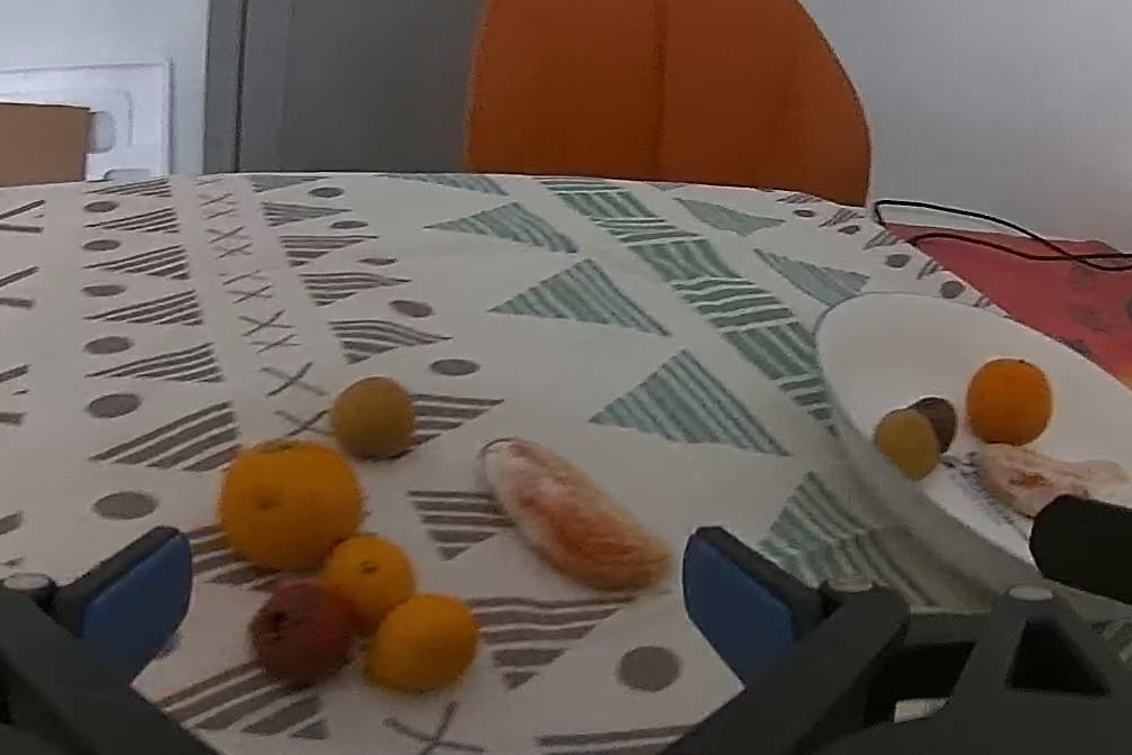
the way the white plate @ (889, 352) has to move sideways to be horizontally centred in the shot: left.
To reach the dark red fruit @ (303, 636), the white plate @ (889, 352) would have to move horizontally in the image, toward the left.
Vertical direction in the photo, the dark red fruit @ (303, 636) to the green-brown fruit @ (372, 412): up.
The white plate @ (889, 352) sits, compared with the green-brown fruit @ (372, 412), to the right in the photo.
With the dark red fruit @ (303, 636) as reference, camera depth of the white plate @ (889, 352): farther.
